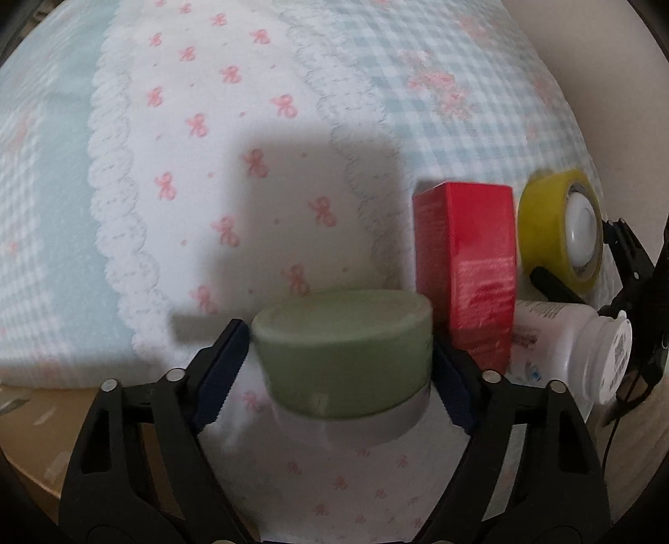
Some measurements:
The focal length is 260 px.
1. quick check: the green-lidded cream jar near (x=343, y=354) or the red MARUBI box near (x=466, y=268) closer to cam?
the green-lidded cream jar
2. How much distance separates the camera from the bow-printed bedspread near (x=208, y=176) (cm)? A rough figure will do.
approximately 13 centimeters
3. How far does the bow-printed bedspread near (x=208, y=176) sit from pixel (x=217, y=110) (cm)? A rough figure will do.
approximately 4 centimeters
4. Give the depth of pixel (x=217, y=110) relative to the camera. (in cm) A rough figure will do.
approximately 13 centimeters
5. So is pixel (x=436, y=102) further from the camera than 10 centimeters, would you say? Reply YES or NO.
YES
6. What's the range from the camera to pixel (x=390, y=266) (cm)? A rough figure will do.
approximately 15 centimeters
